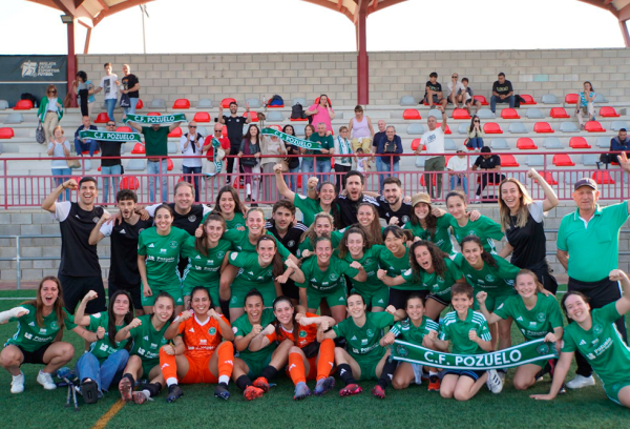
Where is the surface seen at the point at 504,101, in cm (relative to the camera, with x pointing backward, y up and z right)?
(-1884, 334, 561)

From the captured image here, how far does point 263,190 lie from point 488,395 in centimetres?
717

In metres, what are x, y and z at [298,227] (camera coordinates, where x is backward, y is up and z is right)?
(-6.80, -0.14, -0.17)

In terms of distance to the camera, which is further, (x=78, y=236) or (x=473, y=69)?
(x=473, y=69)

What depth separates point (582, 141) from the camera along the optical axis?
55.1 ft

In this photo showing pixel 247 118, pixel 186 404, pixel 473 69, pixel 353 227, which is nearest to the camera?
pixel 186 404

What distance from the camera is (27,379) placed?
606 centimetres

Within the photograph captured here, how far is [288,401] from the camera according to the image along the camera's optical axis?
528 centimetres

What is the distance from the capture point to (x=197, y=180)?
37.8 ft

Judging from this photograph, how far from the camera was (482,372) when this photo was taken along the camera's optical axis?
551 centimetres

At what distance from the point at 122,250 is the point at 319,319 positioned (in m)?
2.32

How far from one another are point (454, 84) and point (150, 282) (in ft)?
45.2

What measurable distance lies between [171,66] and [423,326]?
53.7 feet

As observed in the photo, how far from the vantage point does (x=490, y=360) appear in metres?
5.38

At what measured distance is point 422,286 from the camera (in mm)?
6145

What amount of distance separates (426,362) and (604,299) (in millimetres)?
1604

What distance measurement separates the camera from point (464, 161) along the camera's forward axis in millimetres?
12672

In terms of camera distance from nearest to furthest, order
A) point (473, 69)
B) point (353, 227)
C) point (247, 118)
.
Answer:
point (353, 227)
point (247, 118)
point (473, 69)

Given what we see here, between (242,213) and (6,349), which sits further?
(242,213)

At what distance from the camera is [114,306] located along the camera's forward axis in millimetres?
5770

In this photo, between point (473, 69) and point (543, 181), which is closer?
point (543, 181)

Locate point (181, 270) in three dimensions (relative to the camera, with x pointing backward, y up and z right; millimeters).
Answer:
(-6832, -603, -1438)

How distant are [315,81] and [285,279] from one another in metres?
14.8
